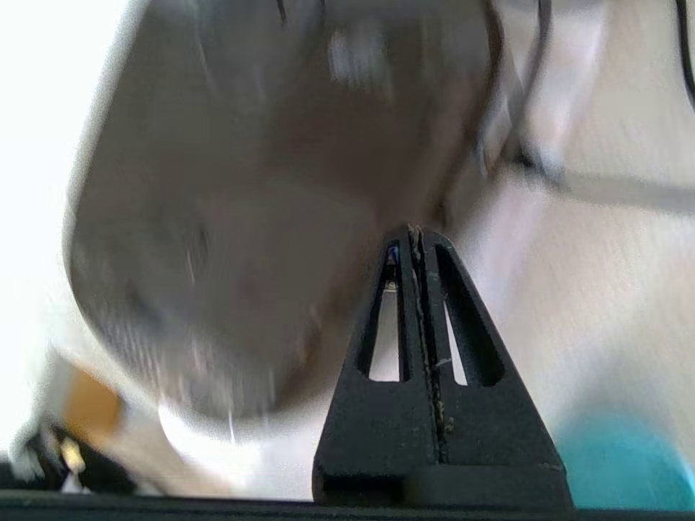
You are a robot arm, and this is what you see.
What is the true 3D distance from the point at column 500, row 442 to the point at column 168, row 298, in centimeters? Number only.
30.6
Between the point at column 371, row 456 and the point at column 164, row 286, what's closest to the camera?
point at column 371, row 456
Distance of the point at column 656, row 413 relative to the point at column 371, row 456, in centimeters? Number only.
39.3
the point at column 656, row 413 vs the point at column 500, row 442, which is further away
point at column 656, row 413
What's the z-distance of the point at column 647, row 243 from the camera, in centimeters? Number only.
37.3
